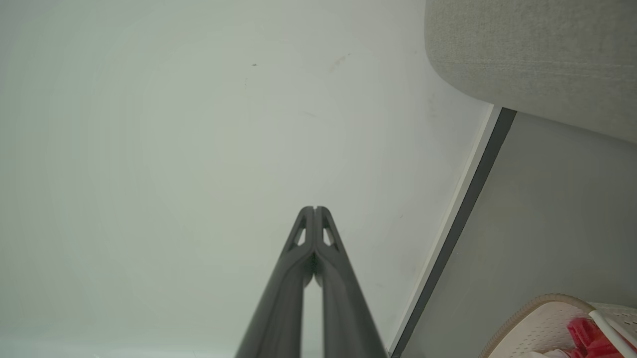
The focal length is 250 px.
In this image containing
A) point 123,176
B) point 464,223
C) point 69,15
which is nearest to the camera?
point 69,15

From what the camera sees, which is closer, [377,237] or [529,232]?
[529,232]

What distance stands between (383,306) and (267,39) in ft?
2.729

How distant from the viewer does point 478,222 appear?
662 mm

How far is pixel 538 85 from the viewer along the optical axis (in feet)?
0.642

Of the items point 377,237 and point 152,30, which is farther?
point 377,237

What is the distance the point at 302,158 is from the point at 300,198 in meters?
0.104

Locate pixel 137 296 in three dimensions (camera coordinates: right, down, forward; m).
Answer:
(-0.571, 0.312, 0.751)

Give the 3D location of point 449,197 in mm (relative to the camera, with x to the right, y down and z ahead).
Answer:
(349, 0, 642)

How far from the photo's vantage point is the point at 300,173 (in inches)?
23.13

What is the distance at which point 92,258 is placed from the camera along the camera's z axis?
67.1 centimetres

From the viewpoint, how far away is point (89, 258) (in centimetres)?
67.0

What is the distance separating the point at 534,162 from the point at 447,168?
6.75 inches

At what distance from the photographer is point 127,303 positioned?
76.4cm

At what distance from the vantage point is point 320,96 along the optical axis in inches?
20.05

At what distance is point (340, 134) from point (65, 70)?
56.9 cm

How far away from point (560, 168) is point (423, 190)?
0.268m

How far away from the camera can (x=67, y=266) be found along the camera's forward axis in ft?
2.224

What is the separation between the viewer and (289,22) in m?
0.445

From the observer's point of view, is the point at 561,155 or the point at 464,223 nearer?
the point at 561,155

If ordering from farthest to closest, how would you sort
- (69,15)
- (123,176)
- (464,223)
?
(464,223), (123,176), (69,15)

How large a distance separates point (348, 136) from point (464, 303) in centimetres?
58.3

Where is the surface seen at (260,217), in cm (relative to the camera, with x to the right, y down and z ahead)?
(-15.3, 5.2, 64.0)
